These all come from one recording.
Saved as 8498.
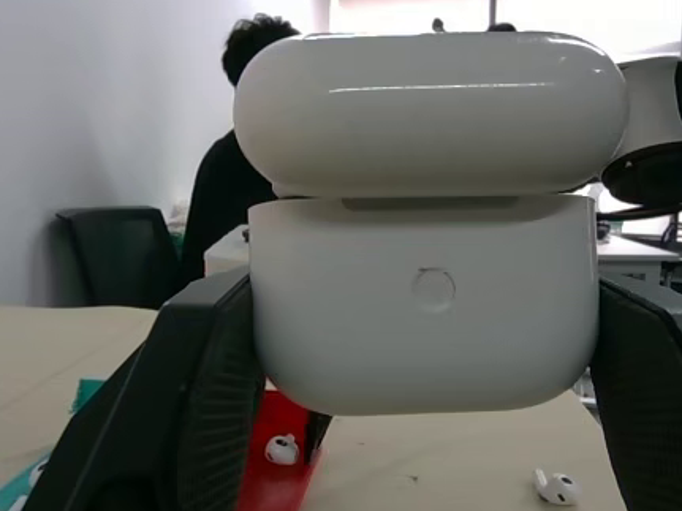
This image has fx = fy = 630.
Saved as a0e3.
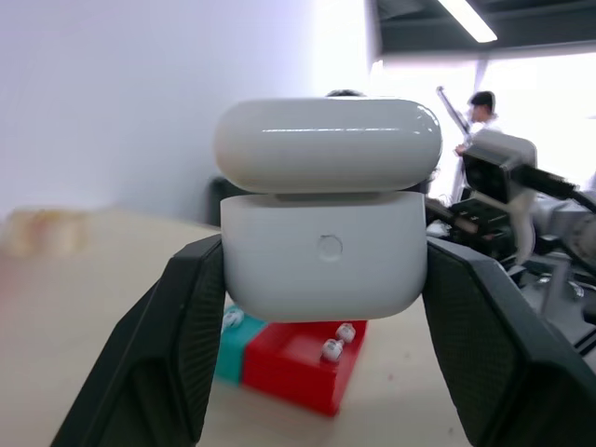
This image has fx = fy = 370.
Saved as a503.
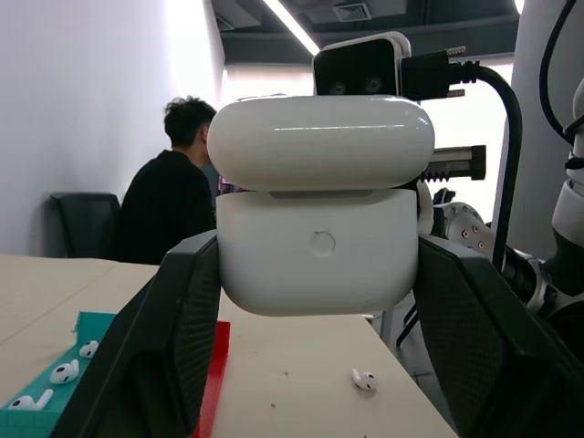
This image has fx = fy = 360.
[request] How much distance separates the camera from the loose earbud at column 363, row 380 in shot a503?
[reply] 34.2 cm
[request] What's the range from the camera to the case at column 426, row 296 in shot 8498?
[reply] 8.6 cm
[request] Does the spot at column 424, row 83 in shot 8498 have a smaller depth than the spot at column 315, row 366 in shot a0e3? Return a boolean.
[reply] true
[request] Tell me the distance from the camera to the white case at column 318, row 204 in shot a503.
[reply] 8.8 cm
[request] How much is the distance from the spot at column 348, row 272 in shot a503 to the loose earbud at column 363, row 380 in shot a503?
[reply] 29.5 cm
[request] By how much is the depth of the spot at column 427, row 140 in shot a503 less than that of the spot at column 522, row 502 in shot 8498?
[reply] 24.4 cm
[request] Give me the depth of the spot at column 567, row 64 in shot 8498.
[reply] 7.6 cm
